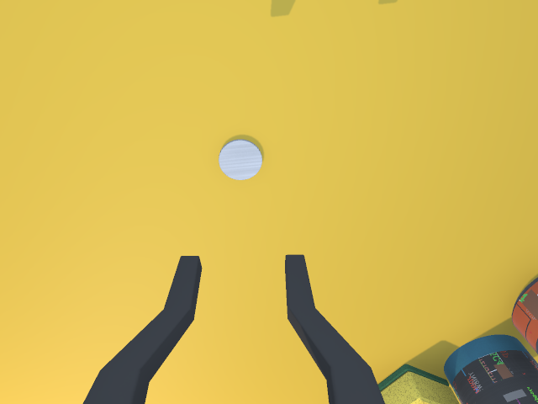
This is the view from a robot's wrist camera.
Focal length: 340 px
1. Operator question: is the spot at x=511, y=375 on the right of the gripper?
yes
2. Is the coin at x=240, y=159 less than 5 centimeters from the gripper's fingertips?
no
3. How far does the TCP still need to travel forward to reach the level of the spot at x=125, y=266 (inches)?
1.9 inches in the pointing direction.
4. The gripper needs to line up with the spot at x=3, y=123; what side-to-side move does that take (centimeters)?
About 11.8 centimeters to the left, I think.
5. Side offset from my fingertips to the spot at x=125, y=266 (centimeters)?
That's 8.1 centimeters to the left.
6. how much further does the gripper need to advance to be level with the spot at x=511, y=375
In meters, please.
The spot at x=511, y=375 is 0.011 meters ahead.
